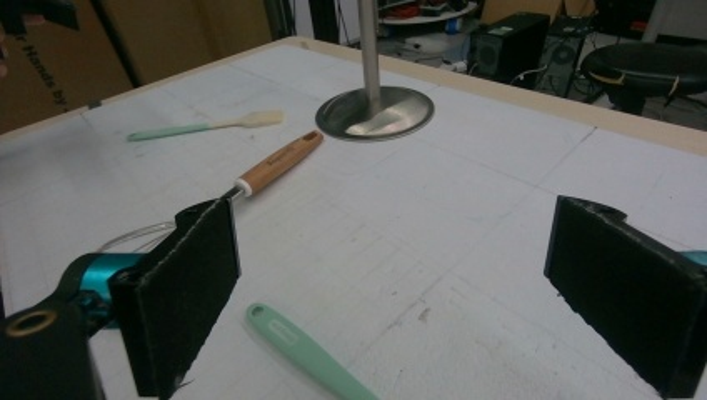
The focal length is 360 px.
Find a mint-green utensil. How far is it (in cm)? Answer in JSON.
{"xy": [292, 342], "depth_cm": 21.1}
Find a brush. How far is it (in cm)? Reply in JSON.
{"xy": [260, 119], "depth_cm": 46.1}
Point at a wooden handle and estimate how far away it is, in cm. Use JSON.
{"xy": [287, 155], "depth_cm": 36.1}
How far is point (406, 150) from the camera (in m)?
0.374
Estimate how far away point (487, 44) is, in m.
1.572
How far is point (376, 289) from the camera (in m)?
0.243
